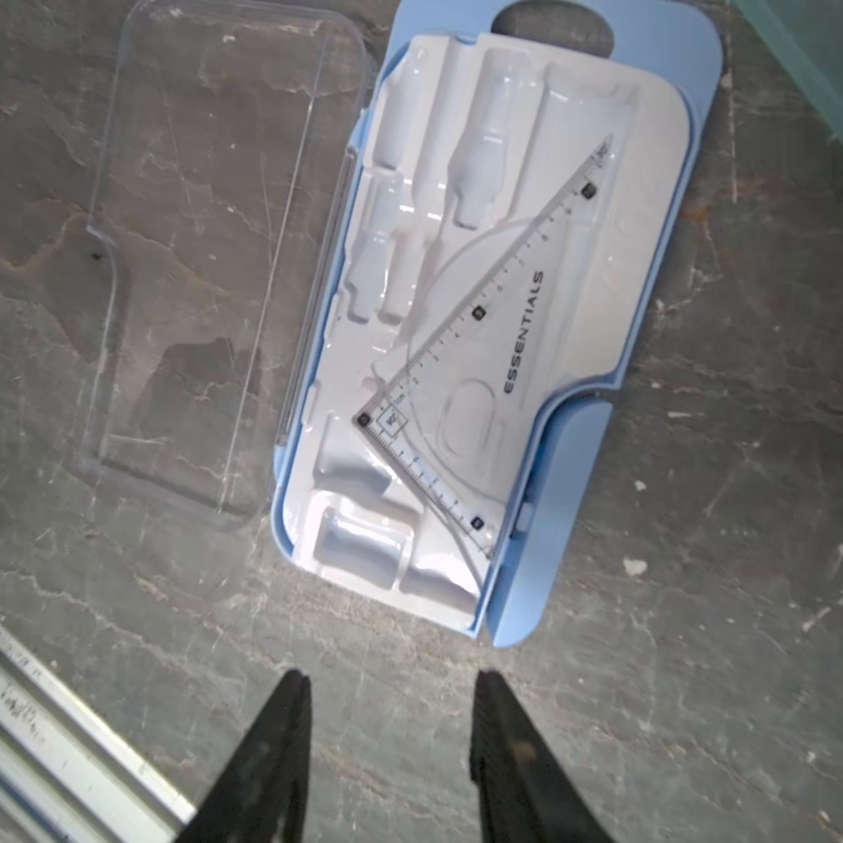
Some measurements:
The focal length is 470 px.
- horizontal and vertical end effector correction for the ruler at (462, 396) (centimeters; positive means left and up): [-2.0, +2.4]
- forward reach from the jaw tips to the ruler at (462, 396) (centimeters): 8.3
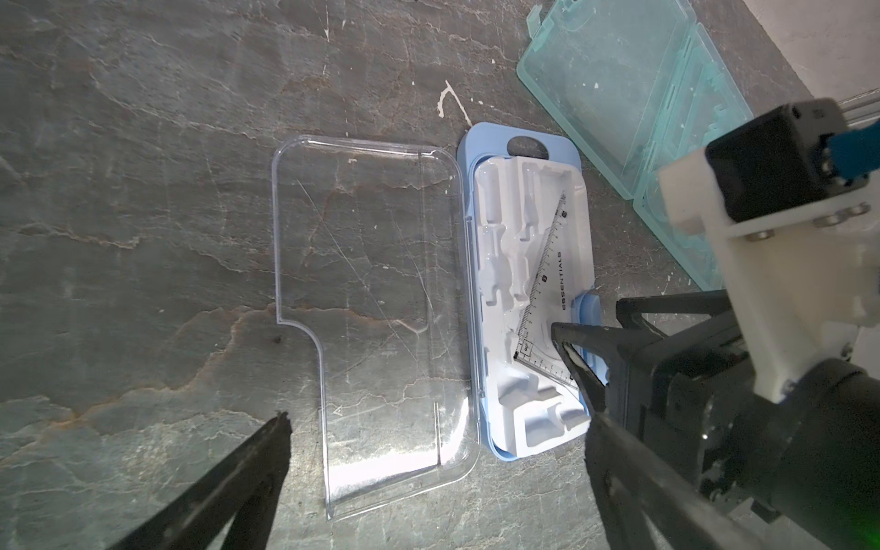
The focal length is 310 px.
- forward reach from the jaw tips to the ruler at (548, 308) (centimeters): 10.9
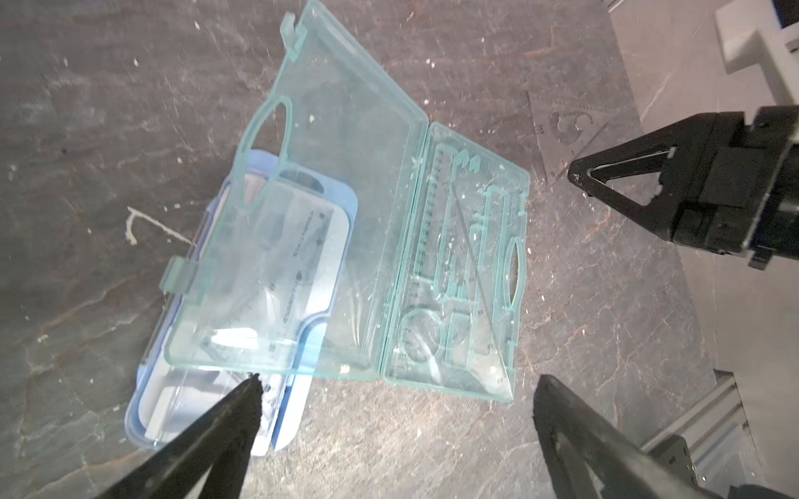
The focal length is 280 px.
- forward reach from the jaw tips to the teal translucent board at (375, 241) (centimeters): 17.7
